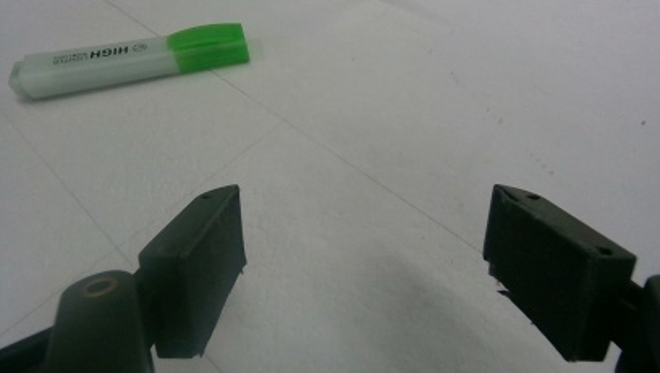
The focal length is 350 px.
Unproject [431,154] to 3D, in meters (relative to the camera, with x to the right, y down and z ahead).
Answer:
(0.048, -0.015, 0.168)

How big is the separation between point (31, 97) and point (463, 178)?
22.2cm

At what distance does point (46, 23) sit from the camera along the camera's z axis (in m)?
0.230

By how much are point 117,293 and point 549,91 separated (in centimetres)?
21.8

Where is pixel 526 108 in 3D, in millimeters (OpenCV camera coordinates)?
(104, -41, 185)

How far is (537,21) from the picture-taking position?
230 millimetres

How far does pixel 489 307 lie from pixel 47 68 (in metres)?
0.235

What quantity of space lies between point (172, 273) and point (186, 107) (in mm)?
141

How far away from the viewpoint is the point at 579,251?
67 millimetres

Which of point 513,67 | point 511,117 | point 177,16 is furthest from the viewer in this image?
point 177,16

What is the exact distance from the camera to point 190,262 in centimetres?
6.7

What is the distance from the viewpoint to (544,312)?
77mm

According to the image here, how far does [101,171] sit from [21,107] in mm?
71

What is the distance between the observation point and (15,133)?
0.175 metres

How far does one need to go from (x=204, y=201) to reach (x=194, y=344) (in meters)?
0.034

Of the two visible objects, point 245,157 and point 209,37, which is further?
point 209,37

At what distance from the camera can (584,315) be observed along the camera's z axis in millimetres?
67

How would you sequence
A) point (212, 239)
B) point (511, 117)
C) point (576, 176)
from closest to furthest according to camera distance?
point (212, 239)
point (576, 176)
point (511, 117)

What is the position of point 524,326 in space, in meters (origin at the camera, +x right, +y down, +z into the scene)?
(0.070, 0.050, 0.124)

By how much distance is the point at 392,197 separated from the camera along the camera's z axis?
0.154 meters

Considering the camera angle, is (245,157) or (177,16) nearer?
(245,157)

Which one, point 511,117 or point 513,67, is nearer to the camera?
point 511,117

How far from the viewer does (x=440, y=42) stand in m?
0.216
